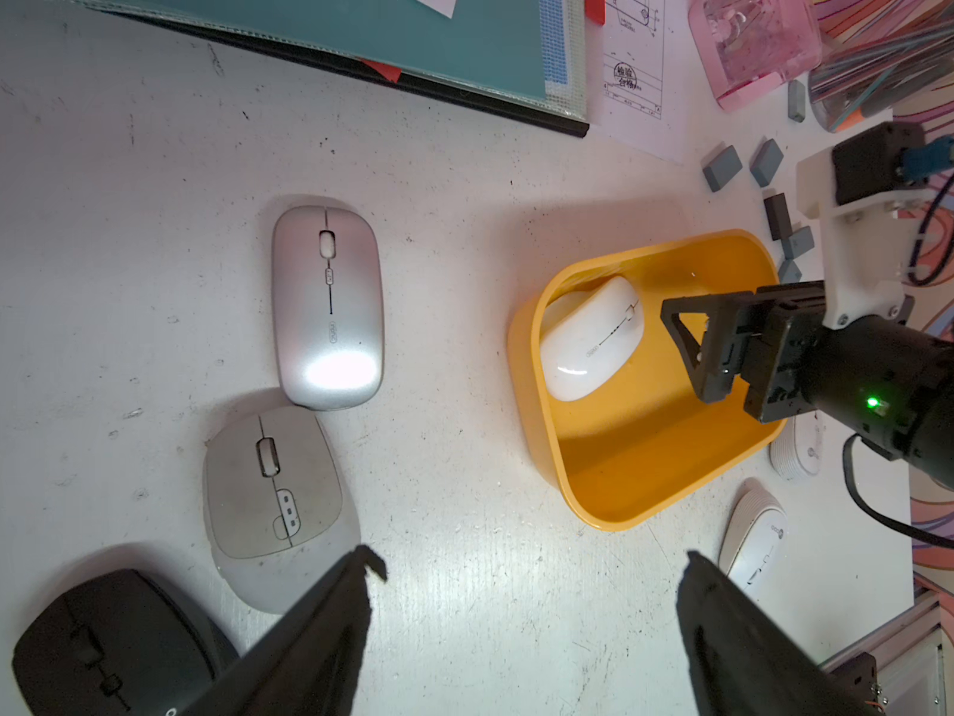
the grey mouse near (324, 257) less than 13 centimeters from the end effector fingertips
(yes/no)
No
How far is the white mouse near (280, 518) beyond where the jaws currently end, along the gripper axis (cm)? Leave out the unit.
8.1
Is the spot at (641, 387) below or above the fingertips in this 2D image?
Above
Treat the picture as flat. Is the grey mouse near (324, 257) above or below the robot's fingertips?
Above
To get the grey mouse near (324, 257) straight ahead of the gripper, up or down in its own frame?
up
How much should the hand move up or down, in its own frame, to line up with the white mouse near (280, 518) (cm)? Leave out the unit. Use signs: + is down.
7.1
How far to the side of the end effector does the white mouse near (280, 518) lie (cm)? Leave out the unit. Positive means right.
-12.1
